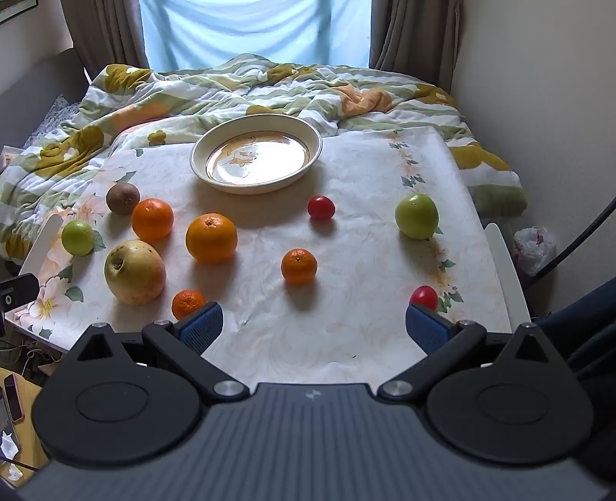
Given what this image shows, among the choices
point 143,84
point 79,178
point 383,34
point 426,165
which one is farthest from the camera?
point 383,34

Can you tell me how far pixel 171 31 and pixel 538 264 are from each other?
6.582 ft

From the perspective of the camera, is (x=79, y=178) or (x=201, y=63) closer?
(x=79, y=178)

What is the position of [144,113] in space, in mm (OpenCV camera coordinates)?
(-607, -455, 843)

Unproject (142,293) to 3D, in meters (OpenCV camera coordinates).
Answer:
(-0.173, 0.056, 0.253)

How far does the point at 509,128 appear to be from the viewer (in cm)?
79.5

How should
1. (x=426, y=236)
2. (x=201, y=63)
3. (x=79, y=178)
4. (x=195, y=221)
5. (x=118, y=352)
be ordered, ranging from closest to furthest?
(x=118, y=352), (x=195, y=221), (x=426, y=236), (x=79, y=178), (x=201, y=63)

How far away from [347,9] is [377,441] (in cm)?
168.4

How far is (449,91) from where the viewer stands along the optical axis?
121.9cm

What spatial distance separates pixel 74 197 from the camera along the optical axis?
0.670m

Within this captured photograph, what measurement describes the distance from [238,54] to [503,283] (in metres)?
1.648

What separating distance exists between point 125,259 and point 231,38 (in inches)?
60.90

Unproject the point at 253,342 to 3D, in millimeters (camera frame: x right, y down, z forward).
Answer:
(-55, 98, 257)

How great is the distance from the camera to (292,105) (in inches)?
36.08

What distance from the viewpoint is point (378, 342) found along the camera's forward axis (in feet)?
0.845

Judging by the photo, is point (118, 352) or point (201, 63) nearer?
point (118, 352)

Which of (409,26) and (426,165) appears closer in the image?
(426,165)

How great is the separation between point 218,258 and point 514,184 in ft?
2.128

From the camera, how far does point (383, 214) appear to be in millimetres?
362

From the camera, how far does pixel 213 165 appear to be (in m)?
0.415

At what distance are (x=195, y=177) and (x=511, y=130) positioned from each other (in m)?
1.008

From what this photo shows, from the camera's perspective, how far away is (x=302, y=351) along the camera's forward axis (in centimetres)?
25.3

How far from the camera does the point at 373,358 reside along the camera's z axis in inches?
9.75
